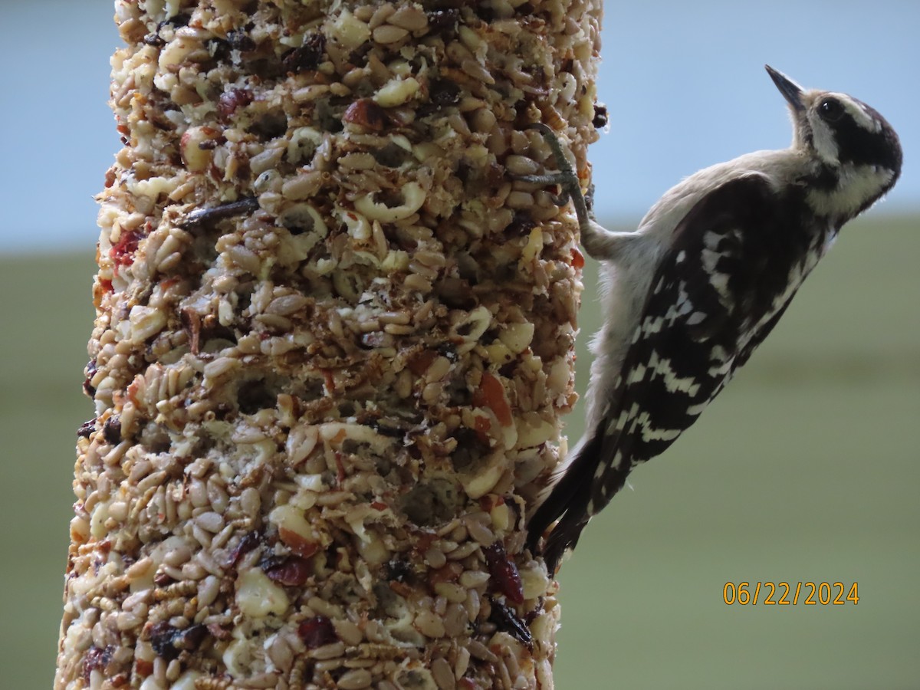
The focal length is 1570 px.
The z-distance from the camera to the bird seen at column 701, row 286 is 17 inches.
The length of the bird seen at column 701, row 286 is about 6 inches.
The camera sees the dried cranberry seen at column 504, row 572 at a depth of 14 inches.
